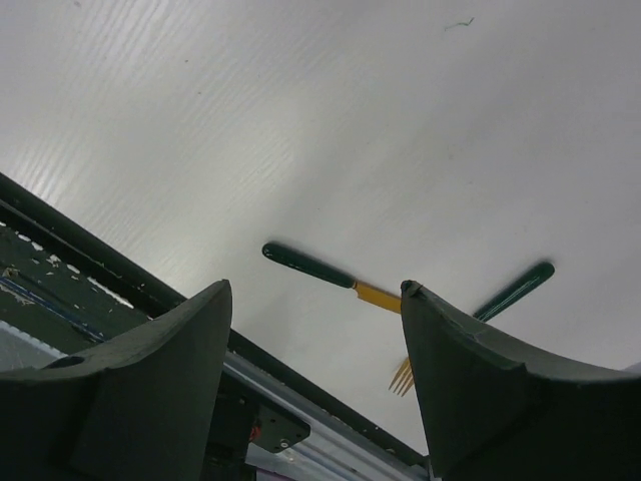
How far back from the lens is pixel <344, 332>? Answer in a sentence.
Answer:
By my estimate, pixel <344, 332> is 0.377 metres from the camera.
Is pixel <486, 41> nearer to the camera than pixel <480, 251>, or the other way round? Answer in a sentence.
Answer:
Looking at pixel <480, 251> and pixel <486, 41>, the camera sits closer to pixel <486, 41>.
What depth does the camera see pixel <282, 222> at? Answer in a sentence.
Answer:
The camera is separated from pixel <282, 222> by 0.313 metres.
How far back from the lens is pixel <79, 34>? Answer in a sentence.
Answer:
The range from the camera to pixel <79, 34> is 0.245 metres.
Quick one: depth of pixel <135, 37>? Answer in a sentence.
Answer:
The distance between the lens and pixel <135, 37> is 0.244 metres.
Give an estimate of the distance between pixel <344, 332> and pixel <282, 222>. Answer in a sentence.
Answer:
Pixel <344, 332> and pixel <282, 222> are 0.131 metres apart.
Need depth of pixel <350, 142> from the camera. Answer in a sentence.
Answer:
The distance between the camera and pixel <350, 142> comes out to 0.275 metres.
